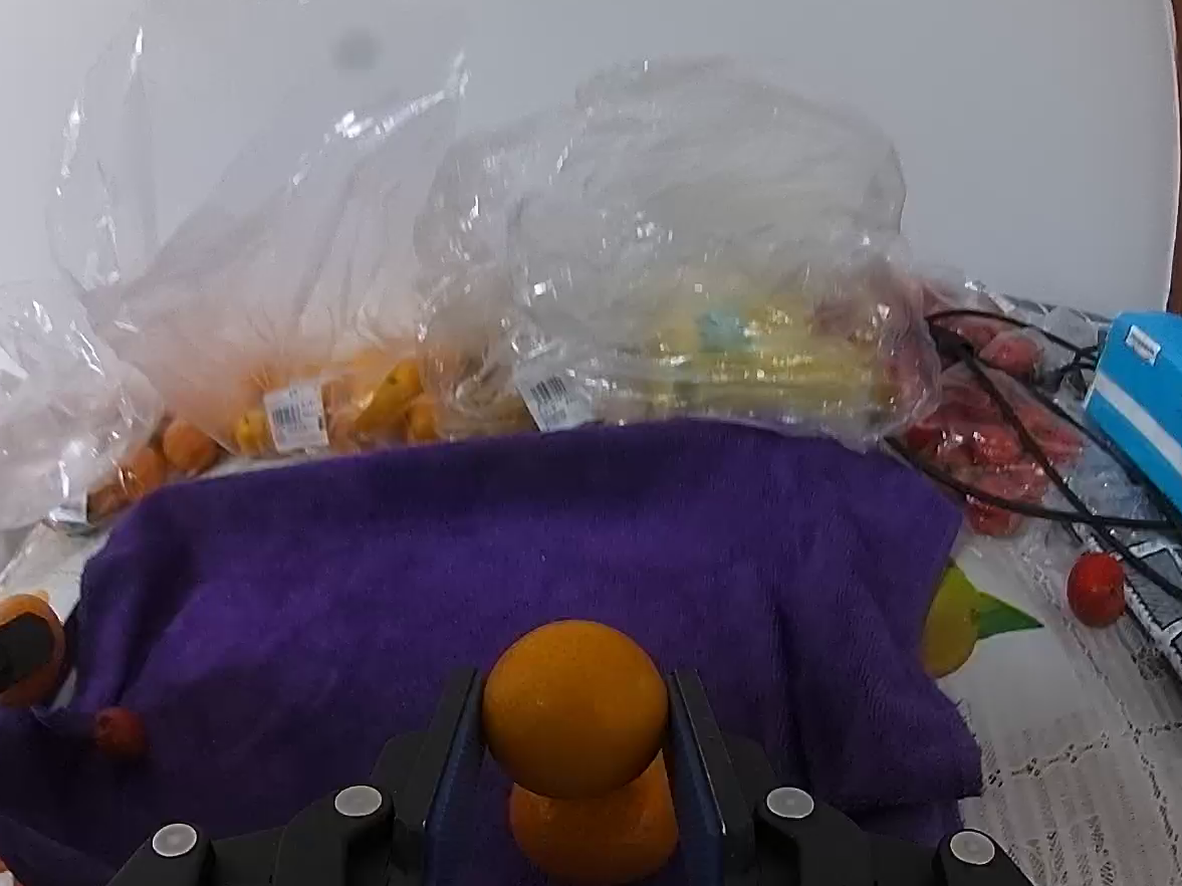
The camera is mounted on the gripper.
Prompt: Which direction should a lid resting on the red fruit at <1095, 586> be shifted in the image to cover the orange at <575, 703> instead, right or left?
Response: left

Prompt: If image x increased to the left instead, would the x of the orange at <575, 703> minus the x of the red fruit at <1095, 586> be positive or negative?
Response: positive

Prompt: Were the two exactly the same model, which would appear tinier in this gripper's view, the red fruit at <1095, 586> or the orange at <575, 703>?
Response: the red fruit

